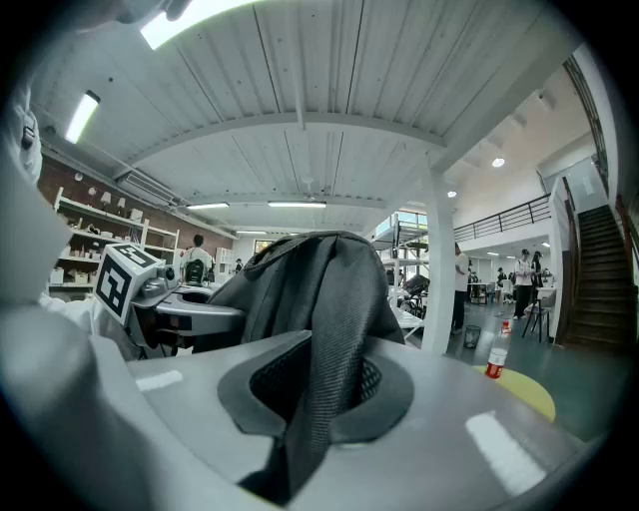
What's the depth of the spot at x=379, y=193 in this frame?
Approx. 113.5 inches

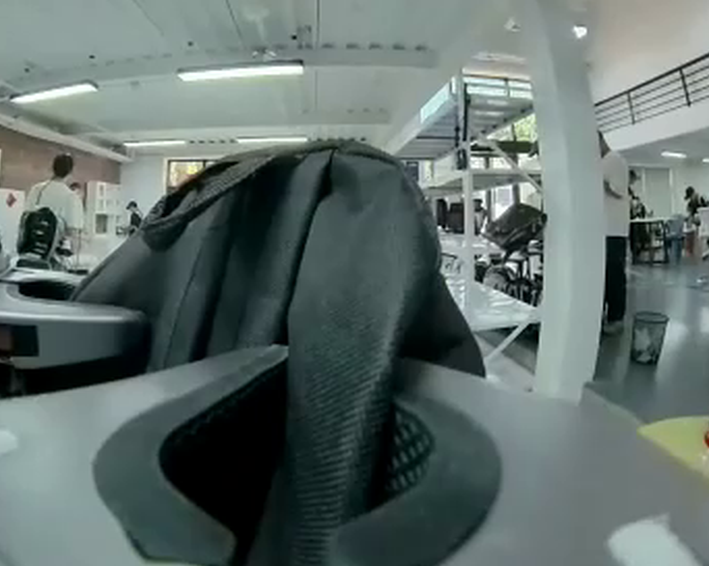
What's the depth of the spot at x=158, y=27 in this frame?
Approx. 68.0 inches

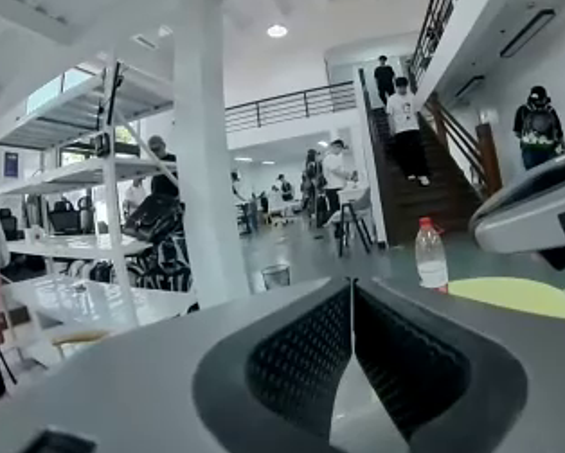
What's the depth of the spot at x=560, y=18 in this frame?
Approx. 57.5 inches

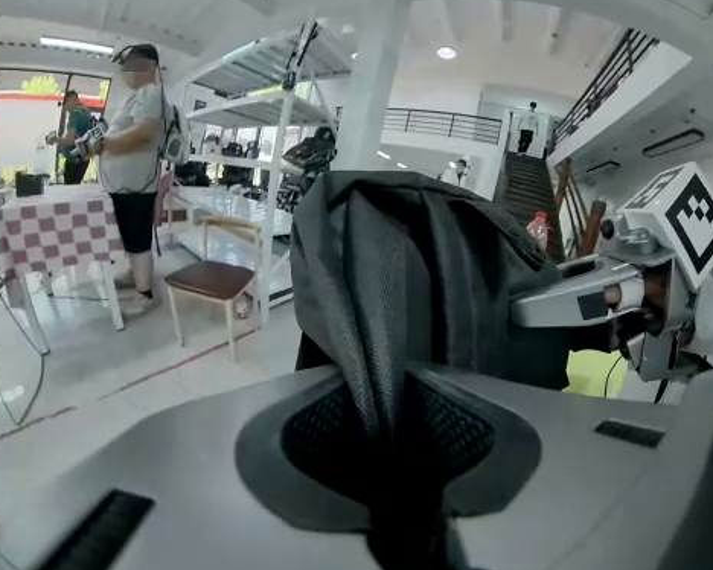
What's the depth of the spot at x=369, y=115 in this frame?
Approx. 49.2 inches

